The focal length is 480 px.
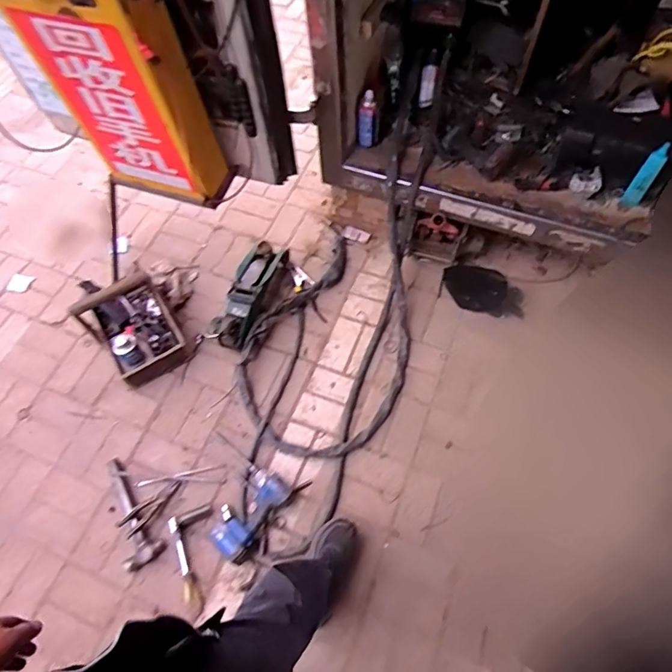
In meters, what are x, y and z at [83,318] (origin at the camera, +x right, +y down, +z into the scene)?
(-0.816, -0.055, 1.556)

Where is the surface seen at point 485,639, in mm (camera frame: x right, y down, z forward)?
(383, 779, 1235)

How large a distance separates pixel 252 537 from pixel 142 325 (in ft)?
2.43

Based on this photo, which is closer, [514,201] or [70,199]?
[514,201]

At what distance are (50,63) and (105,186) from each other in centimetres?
69.9

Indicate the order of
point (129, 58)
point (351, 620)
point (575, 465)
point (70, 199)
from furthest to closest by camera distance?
point (70, 199) > point (575, 465) > point (351, 620) > point (129, 58)

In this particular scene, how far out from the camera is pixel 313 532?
1320 millimetres

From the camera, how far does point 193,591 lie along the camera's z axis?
1.25 meters

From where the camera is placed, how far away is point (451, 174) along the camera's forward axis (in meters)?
1.47

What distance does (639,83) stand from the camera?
120.5 cm

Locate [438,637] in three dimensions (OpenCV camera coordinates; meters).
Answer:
(0.266, 0.781, 1.248)

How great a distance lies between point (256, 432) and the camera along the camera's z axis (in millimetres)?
1441

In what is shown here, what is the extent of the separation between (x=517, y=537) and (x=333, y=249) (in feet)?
3.54

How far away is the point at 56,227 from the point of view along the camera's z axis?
177.8 cm

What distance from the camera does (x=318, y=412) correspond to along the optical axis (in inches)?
58.15

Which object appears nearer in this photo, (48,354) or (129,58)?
(129,58)

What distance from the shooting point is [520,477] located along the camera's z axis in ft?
4.49

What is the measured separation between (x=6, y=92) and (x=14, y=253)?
2.403 ft

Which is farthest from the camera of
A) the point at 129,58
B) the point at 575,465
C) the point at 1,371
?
the point at 1,371

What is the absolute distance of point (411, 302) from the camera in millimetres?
1621

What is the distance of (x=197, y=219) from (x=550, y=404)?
135.2cm

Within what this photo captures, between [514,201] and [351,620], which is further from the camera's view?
[514,201]

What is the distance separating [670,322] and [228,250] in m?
1.48
